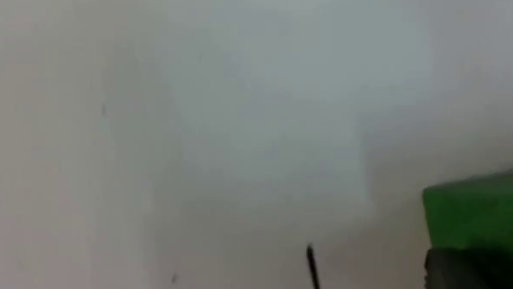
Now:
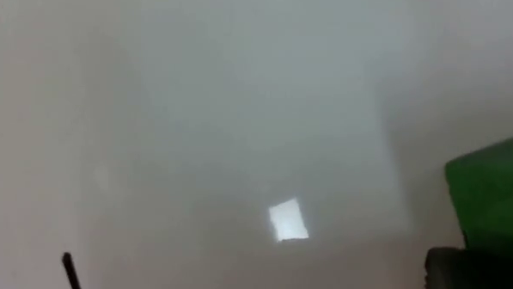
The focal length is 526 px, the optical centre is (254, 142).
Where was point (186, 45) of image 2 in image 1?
[395, 99]
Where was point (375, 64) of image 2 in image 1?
out of view
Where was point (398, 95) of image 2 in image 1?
out of view
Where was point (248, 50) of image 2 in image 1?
[443, 107]
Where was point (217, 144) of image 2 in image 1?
[414, 182]
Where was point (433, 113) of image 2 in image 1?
out of view
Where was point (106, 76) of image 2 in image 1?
[333, 119]
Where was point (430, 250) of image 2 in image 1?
on the gripper
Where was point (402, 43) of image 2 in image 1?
out of view
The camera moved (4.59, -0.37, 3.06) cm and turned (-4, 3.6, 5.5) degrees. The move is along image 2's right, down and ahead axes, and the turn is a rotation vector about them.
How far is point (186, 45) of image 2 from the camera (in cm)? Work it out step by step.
Match in image 1: (395, 99)
Lens distortion: small
Corrected for the turn = (395, 99) rotated by (4, -3.6, -5.5) degrees = (355, 51)
Disparity in x = 355 − 186 = 169 px
Pixels from centre = 355 − 254 = 101 px
Depth = (focal length × move right − pixels from centre × move ahead) ÷ disparity = (526 × 4.59 − 101 × 3.06) ÷ 169 = (2414.34 − 309.06) ÷ 169 = 2105.28 ÷ 169 = 12.5 cm
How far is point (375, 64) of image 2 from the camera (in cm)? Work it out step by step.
Match in image 1: out of view, so can't triangulate
Estimated depth ≈ 13.7 cm
